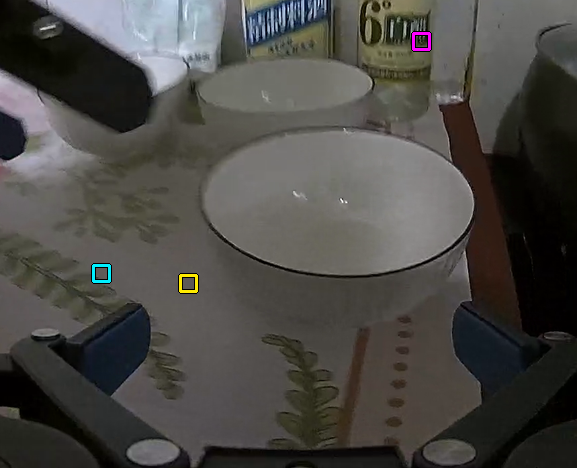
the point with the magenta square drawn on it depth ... 37 cm.
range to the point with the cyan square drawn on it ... 27 cm.
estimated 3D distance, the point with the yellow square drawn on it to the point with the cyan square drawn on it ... 5 cm.
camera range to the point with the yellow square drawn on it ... 26 cm.
